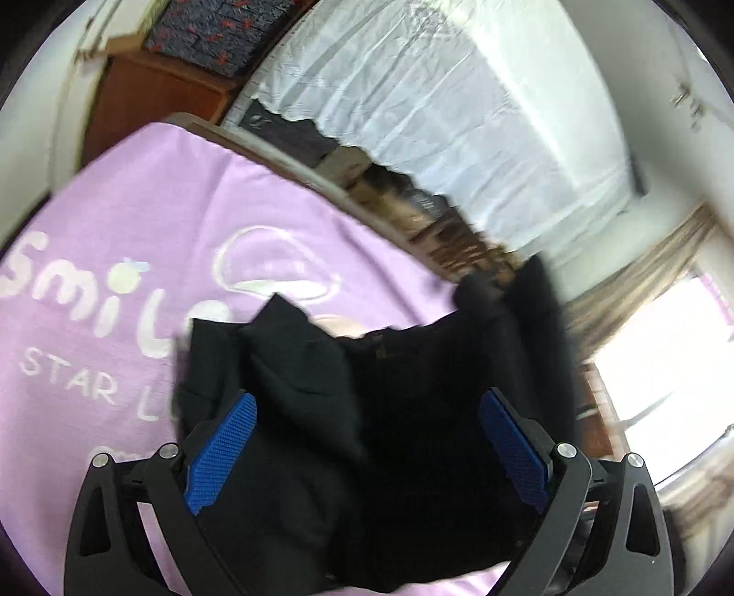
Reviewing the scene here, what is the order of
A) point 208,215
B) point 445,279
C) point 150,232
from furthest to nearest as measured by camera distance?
1. point 445,279
2. point 208,215
3. point 150,232

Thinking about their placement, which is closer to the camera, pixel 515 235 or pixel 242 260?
pixel 242 260

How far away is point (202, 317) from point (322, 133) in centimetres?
88.3

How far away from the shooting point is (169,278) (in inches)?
8.03

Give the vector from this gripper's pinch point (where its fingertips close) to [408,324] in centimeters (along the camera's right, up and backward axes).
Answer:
(6.3, 1.5, -31.8)

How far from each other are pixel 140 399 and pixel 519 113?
4.347 feet

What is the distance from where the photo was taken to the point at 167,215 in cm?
22.9

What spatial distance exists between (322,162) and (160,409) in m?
1.113

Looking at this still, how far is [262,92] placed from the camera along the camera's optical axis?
26.26 inches

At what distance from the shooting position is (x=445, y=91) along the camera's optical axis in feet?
2.424

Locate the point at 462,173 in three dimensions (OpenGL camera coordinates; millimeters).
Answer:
(394, 579, -1035)

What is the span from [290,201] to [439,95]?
2.539ft

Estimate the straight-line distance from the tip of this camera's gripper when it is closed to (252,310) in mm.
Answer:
171

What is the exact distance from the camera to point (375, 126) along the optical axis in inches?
32.95

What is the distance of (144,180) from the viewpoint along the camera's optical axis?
219mm

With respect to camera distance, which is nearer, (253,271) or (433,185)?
(253,271)

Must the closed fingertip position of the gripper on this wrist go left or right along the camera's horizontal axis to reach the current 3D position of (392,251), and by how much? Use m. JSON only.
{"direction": "right", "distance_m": 0.050}

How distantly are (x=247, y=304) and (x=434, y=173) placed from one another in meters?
1.027

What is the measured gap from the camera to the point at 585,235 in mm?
1313

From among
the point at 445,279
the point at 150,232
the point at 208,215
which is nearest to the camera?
the point at 150,232

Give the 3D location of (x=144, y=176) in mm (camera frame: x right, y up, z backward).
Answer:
(-259, 157, -221)

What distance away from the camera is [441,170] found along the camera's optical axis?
3.342 feet

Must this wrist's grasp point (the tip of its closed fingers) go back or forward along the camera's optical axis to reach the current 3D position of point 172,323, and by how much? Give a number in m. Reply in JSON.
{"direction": "forward", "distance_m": 0.056}

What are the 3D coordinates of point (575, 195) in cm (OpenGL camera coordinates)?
(110.8, 62.7, -111.7)

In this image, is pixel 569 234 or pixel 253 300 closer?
pixel 253 300

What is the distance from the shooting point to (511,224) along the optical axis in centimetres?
125.4

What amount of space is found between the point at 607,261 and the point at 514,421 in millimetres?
1876
